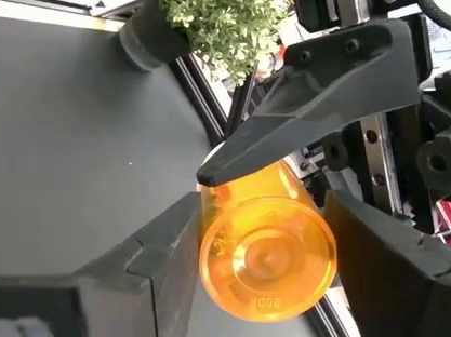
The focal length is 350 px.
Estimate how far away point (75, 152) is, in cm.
29.2
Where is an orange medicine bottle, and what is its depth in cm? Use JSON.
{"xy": [266, 255], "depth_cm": 9.6}
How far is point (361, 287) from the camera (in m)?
0.081
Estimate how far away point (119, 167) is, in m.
0.329
